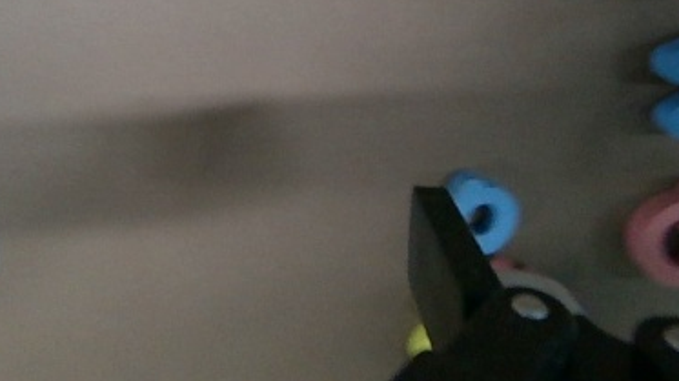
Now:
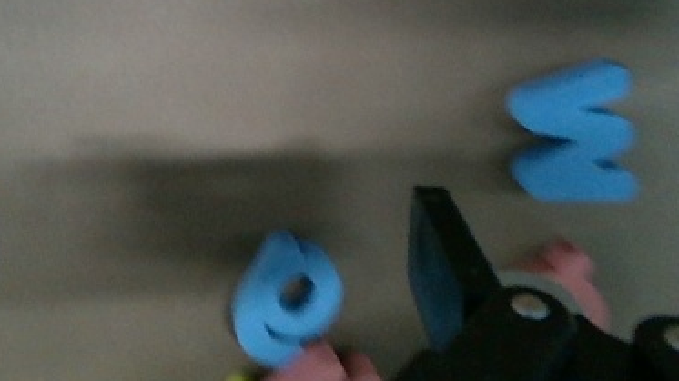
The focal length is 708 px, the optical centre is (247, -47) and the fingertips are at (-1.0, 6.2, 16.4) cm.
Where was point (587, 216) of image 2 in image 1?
out of view
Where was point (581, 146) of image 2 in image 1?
out of view
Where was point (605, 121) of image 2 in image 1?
out of view
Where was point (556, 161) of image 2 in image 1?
out of view
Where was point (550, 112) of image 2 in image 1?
out of view
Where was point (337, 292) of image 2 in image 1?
[515, 214]
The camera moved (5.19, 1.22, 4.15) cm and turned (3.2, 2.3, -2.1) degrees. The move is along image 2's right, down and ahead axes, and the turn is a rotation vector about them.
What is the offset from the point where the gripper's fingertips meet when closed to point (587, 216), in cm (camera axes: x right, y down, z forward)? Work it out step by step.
In image 1: out of view, so can't triangulate
Depth by eye ≈ 20.2 cm
Right of the camera = (x - centre x) * depth / focal length = (587 - 247) * 20.2 / 708 = 9.7 cm
Down from the camera = (y - centre y) * depth / focal length = (216 - (-47)) * 20.2 / 708 = 7.5 cm
Offset = (right, down, depth) - fingertips = (9.7, 7.5, 20.2) - (-1.0, 6.2, 16.4) = (10.7, 1.3, 3.8) cm
Would closing now pinch that exact spot? no
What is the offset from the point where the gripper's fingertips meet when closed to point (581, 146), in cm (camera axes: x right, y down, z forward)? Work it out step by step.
In image 1: out of view, so can't triangulate
Depth by eye ≈ 19.2 cm
Right of the camera = (x - centre x) * depth / focal length = (581 - 247) * 19.2 / 708 = 9.1 cm
Down from the camera = (y - centre y) * depth / focal length = (146 - (-47)) * 19.2 / 708 = 5.2 cm
Offset = (right, down, depth) - fingertips = (9.1, 5.2, 19.2) - (-1.0, 6.2, 16.4) = (10.1, -1.0, 2.8) cm
Would closing now pinch that exact spot? no
